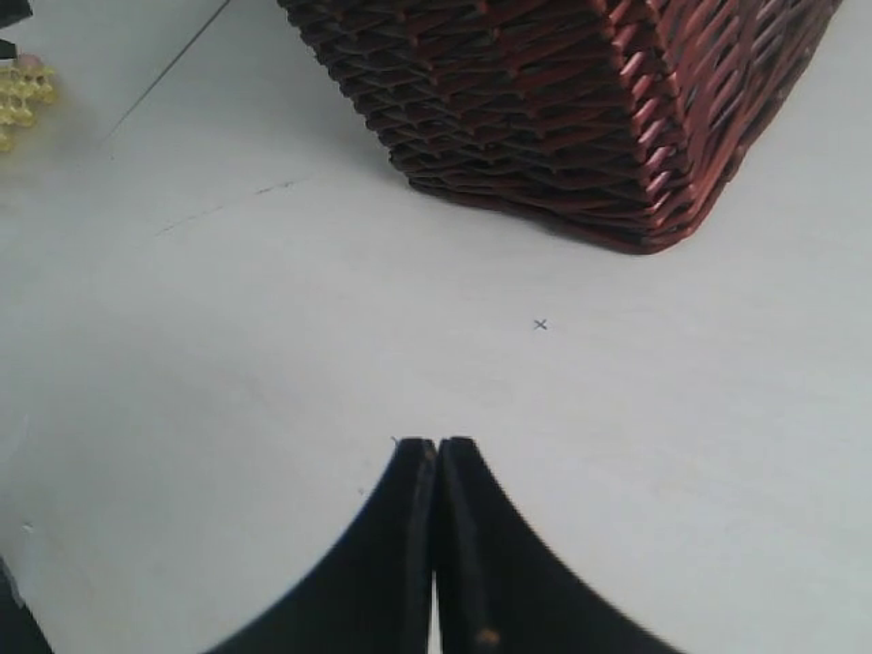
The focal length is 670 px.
Estimate how far from the lens the basket @ (574,97) is. Measure in inches. No need to be exact.
Answer: 12 inches
What translation, sideways and vertical only, points the jaws at the basket @ (574,97)? Measure in inches. No need to be exact.
Answer: 3 inches to the right, 2 inches up
